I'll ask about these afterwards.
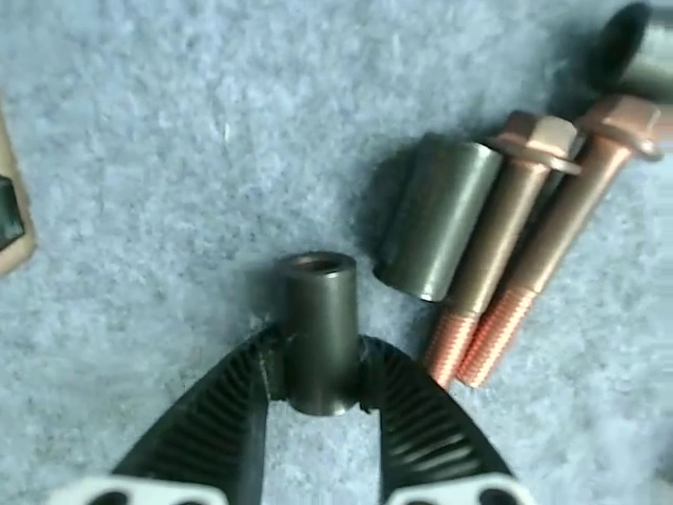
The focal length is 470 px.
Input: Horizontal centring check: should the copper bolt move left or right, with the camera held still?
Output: Left
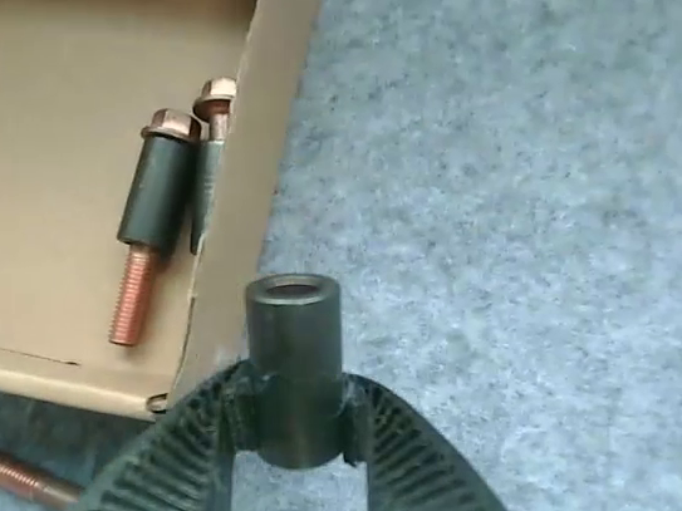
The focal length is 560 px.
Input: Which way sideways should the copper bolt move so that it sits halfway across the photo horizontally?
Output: Right
